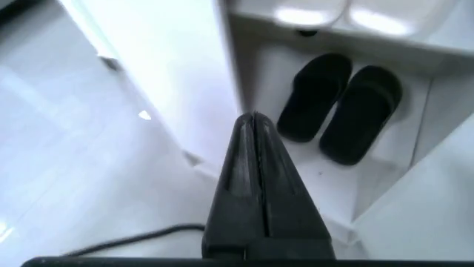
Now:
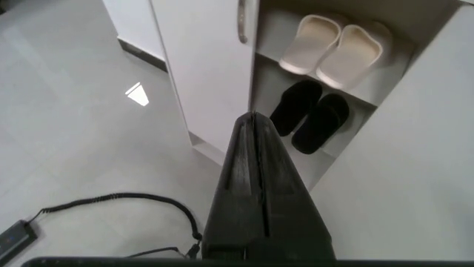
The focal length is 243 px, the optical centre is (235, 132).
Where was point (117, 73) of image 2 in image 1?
[103, 94]
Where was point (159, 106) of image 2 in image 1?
[152, 124]
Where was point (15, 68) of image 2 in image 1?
out of view
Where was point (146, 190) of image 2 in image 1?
[143, 232]
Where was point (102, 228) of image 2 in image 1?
out of view
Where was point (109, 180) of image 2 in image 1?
[100, 223]
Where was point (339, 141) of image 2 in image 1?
[396, 136]
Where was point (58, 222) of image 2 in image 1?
out of view
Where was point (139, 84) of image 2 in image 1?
[128, 103]
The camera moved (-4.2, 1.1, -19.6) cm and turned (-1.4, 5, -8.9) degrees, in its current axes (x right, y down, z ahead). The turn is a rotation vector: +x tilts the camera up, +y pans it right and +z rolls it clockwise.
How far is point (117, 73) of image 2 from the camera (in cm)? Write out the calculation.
Same point in image 1: (103, 94)
Lens distortion: small
Corrected for the turn = (103, 94) rotated by (1.4, -5, 8.9) degrees = (82, 63)
Disparity in x = 82 - 117 = -35 px
Pixels from centre = 82 - 235 = -153 px
Depth = (focal length * move right - pixels from centre * move ahead) / disparity = (243 * (-4.2) - (-153) * (-19.6)) / (-35) = (-1020.6 - 2998.8) / (-35) = -4019.4 / (-35) = 114.8 cm
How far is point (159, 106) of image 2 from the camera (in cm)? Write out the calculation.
Same point in image 1: (152, 124)
Lens distortion: small
Corrected for the turn = (152, 124) rotated by (1.4, -5, 8.9) degrees = (130, 103)
Disparity in x = 130 - 159 = -29 px
Pixels from centre = 130 - 235 = -105 px
Depth = (focal length * move right - pixels from centre * move ahead) / disparity = (243 * (-4.2) - (-105) * (-19.6)) / (-29) = (-1020.6 - 2058) / (-29) = -3078.6 / (-29) = 106.2 cm
